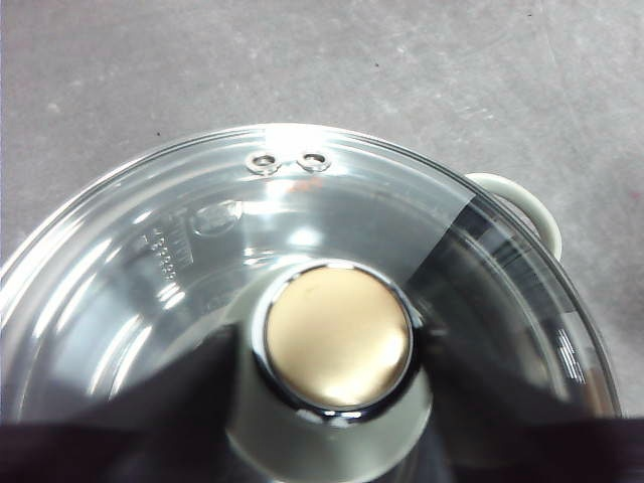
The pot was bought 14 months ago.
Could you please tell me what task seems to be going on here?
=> The gripper seems to be reaching for the knob to handle the glass lid on the pot.
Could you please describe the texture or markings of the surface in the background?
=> The grey surface looks mottled, with a few small dark specks and faint marks.
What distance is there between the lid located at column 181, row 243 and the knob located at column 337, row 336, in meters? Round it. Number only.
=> 0.12
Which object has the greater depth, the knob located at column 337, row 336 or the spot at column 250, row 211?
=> spot at column 250, row 211
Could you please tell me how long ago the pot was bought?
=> The pot was bought 14 months ago.
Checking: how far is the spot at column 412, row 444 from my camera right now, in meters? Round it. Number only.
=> 0.13
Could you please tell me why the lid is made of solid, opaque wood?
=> It isn't wood; it's clear glass.
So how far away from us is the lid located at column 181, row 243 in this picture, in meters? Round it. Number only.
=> 0.22
